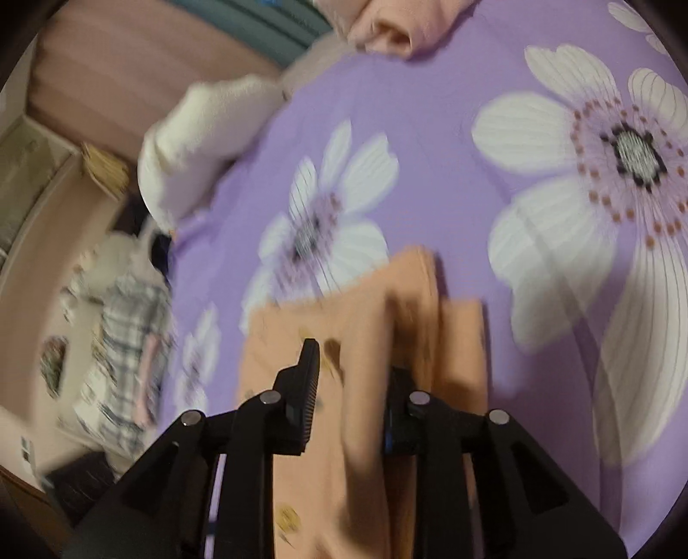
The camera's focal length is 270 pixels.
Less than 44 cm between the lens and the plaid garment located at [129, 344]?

nope

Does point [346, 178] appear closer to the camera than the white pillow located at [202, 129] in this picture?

yep

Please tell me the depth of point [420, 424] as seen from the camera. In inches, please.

2.8 in

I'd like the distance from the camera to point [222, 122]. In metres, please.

0.311 m

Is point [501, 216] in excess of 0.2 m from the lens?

nope

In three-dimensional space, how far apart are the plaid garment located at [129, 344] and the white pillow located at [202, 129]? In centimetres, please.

84.5 cm

